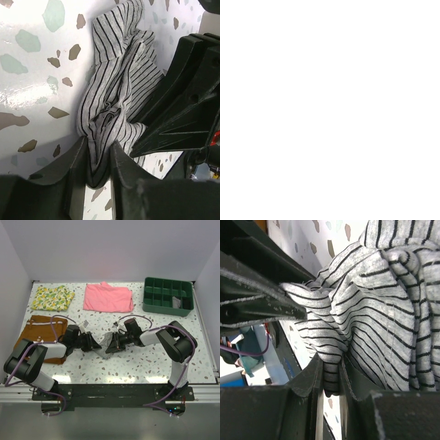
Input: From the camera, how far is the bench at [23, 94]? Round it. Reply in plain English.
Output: Relative to the camera, the bench at [23, 94] sits at a depth of 11cm.
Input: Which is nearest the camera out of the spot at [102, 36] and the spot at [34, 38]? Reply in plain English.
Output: In this photo, of the spot at [102, 36] and the spot at [34, 38], the one closer to the camera is the spot at [34, 38].
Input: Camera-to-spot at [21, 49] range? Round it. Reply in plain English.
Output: In camera coordinates, the spot at [21, 49] has a depth of 11cm.
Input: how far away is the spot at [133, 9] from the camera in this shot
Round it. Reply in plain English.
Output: Along the camera's viewing axis, the spot at [133, 9] is 16cm out.
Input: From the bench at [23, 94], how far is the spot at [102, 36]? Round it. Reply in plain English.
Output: The segment joining the bench at [23, 94] and the spot at [102, 36] has a length of 8cm.
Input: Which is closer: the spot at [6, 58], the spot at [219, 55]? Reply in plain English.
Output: When the spot at [6, 58] and the spot at [219, 55] are compared by distance to the camera, the closer is the spot at [6, 58].
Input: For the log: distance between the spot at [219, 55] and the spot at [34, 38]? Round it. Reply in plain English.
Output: The Euclidean distance from the spot at [219, 55] to the spot at [34, 38] measures 13cm.
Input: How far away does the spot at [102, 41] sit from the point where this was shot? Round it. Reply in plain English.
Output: The z-distance from the camera to the spot at [102, 41] is 14cm.
